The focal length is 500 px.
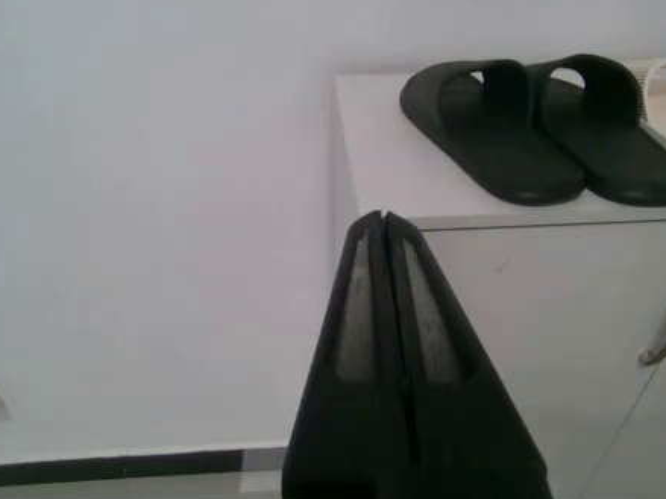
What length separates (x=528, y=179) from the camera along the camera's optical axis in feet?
1.116

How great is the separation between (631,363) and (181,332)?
0.627 m

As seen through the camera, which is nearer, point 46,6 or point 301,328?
point 46,6

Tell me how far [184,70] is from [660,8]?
1.905 feet

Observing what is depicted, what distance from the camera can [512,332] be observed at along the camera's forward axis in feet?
1.319

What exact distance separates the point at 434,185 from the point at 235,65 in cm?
33.3

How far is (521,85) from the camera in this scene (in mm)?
422

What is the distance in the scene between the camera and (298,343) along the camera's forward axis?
0.825 metres

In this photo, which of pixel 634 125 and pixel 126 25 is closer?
pixel 634 125

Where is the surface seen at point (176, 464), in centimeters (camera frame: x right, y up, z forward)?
(-31.7, -43.5, 98.6)

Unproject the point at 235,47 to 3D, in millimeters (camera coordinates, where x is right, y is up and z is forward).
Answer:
(-112, 231, 561)

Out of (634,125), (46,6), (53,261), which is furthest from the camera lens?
(53,261)

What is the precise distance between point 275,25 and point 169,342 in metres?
0.516

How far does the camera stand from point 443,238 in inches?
13.12

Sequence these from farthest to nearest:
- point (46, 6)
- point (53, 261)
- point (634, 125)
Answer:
point (53, 261) → point (46, 6) → point (634, 125)

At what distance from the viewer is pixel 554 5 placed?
571mm

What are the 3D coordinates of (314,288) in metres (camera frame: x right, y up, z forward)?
(-0.030, -0.061, 0.758)

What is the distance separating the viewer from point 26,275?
27.60 inches

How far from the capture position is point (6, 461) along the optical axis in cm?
94.9

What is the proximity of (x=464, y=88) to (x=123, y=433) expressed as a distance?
86.8 centimetres

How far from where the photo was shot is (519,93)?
1.389ft

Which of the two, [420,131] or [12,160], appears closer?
[420,131]

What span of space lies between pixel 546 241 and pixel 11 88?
1.940 ft
